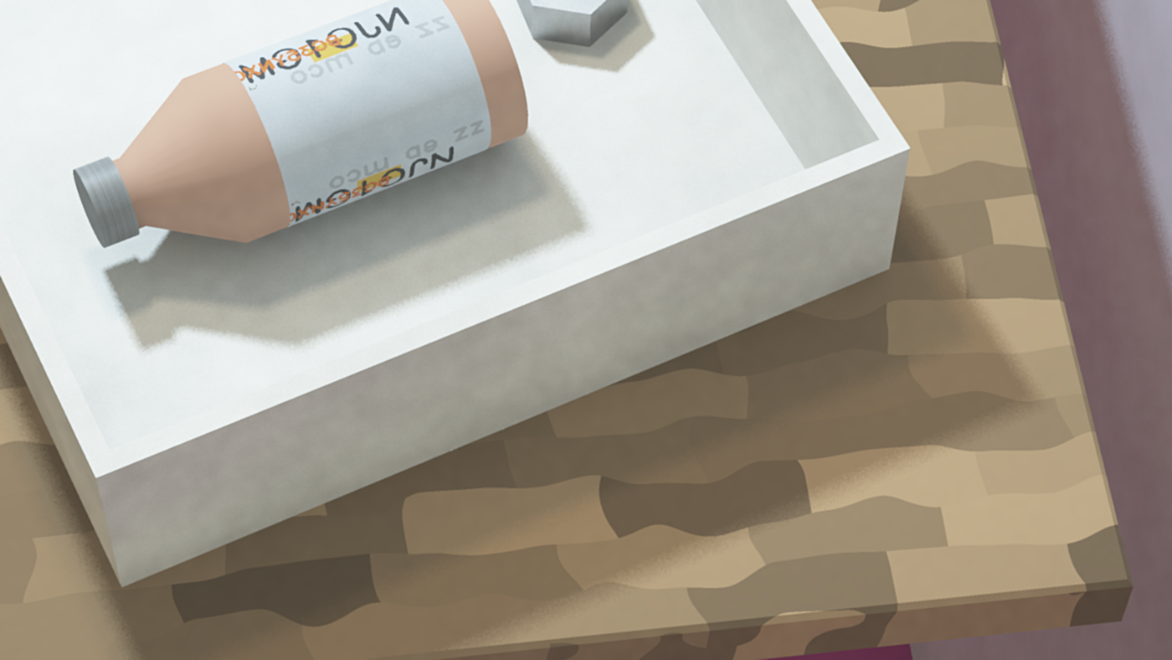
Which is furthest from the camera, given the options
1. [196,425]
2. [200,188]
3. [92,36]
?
[92,36]

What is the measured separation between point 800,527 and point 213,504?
20.2cm

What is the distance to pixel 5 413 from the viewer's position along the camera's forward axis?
1.107 m

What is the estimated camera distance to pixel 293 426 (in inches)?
40.89

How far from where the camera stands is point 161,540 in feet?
3.470

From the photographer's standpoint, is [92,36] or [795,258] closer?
[795,258]

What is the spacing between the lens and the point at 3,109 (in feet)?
3.853

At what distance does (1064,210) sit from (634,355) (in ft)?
1.521

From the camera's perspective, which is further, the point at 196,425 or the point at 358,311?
the point at 358,311

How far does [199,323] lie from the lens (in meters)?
1.124

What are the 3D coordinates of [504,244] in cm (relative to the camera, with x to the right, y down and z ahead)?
(-3.0, -3.1, 114.5)

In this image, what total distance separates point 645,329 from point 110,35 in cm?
25.0

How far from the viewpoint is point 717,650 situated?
108.0 centimetres

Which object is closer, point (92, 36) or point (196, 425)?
point (196, 425)

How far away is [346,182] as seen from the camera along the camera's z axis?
1.116 meters

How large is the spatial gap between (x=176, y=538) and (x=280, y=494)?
0.126 feet

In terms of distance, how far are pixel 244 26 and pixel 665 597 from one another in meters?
0.289

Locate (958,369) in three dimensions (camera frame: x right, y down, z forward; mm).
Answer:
(133, 14, 1122)

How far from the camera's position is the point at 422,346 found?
1036 mm

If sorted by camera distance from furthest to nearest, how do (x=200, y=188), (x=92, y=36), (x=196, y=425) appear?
(x=92, y=36) > (x=200, y=188) > (x=196, y=425)

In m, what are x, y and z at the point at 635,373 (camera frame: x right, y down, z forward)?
(0.018, 0.016, 1.119)

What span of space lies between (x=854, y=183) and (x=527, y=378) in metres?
0.131

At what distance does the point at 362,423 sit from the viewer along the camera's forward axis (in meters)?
1.058
